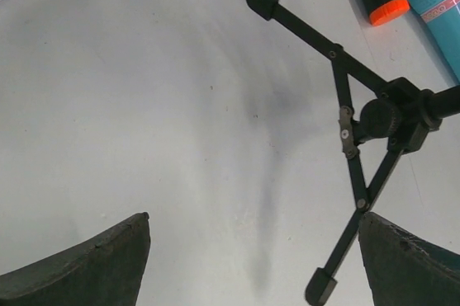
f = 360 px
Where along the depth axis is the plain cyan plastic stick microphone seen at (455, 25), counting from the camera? That's 31.9 cm.
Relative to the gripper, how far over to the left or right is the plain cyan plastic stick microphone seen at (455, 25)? For the plain cyan plastic stick microphone seen at (455, 25): 18.1 cm to the right.
